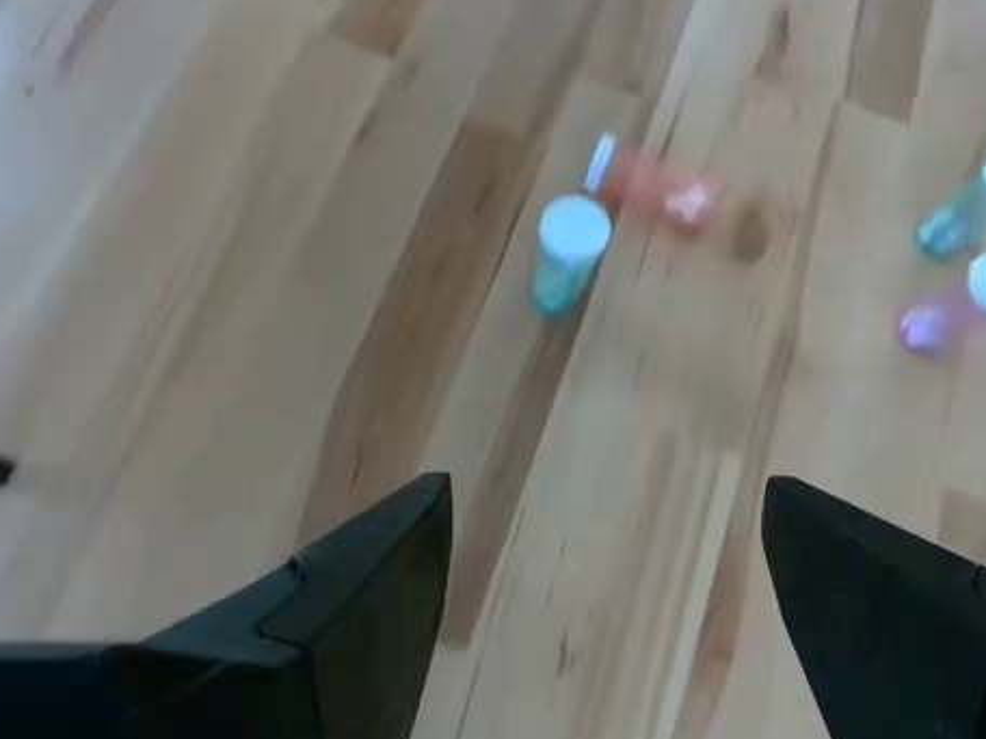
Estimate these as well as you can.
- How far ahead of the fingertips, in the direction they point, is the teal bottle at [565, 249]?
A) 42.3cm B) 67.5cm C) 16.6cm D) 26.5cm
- C
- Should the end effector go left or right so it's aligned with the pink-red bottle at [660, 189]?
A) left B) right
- B
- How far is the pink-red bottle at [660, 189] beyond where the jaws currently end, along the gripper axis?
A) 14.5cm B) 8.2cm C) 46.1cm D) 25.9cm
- D
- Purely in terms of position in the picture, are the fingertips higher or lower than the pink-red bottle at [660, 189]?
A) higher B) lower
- B
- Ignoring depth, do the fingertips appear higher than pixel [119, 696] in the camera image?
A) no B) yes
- B
